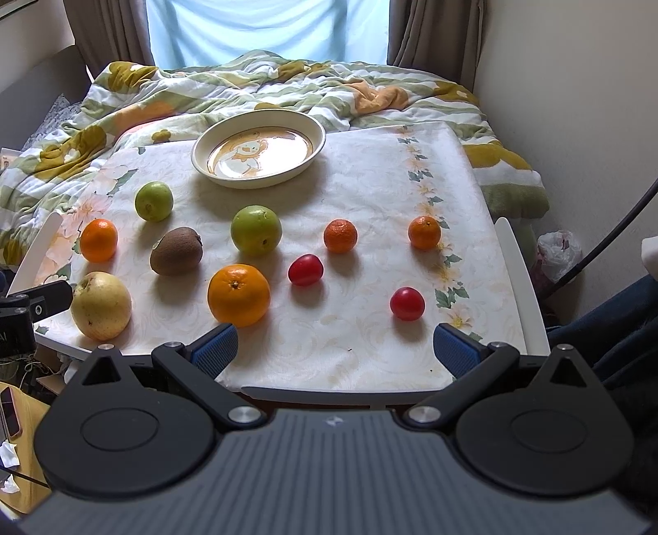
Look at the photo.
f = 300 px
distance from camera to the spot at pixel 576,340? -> 34.0 cm.
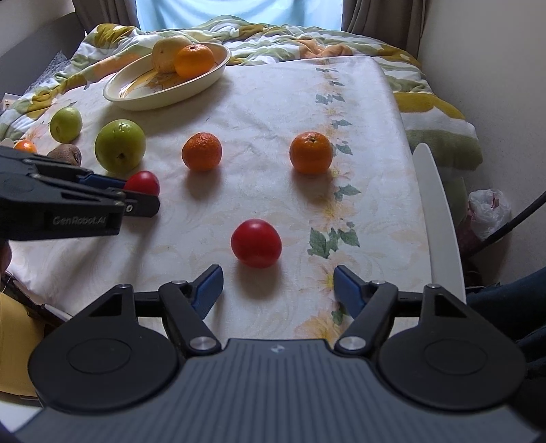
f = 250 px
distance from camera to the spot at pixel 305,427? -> 3.2 cm.
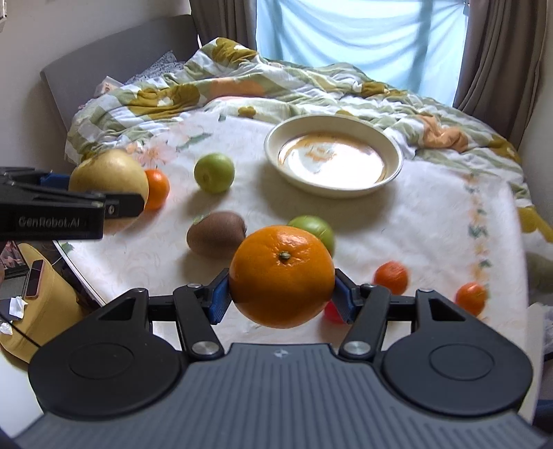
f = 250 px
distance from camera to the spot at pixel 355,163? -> 35.5 cm.
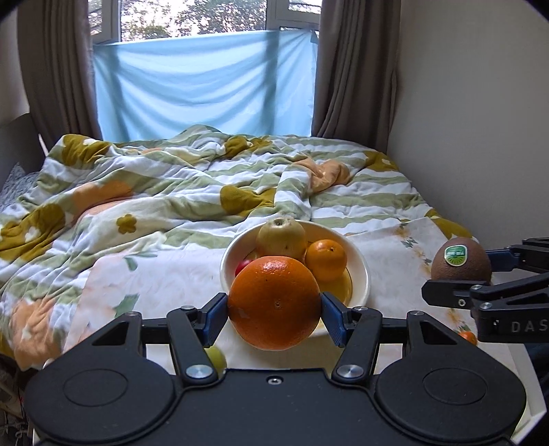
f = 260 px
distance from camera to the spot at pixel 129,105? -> 116.4 cm.
